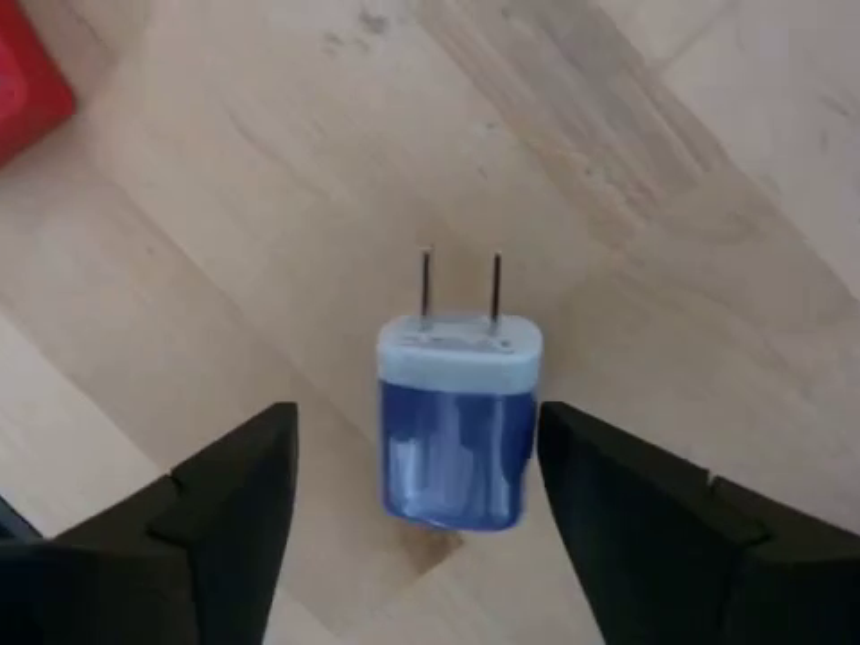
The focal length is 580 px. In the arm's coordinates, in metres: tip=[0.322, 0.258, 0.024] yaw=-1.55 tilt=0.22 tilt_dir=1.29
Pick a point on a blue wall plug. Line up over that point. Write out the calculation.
Blue wall plug: at (457, 421)
Going straight down, the gripper lands at: (416, 422)
Gap right in the image ≈ 0.008 m
Gap up in the image ≈ 0.007 m
Image right, in the arm's axes = (cos(yaw), sin(yaw)) = (cos(-1.55), sin(-1.55)) = (0.021, -1.000)
Image up, in the arm's axes = (-sin(yaw), cos(yaw)) = (1.000, 0.021)
Move = gap right × image right + gap up × image up = 0.008 × (0.021, -1.000) + 0.007 × (1.000, 0.021) = (0.007, -0.008) m
New position = tip + move = (0.322, 0.258) + (0.007, -0.008) = (0.329, 0.250) m
Length of the move = √(0.007² + (-0.008)²) = 0.011 m
Already lined up (within 0.02 m)? 0.011 < 0.02, so yes
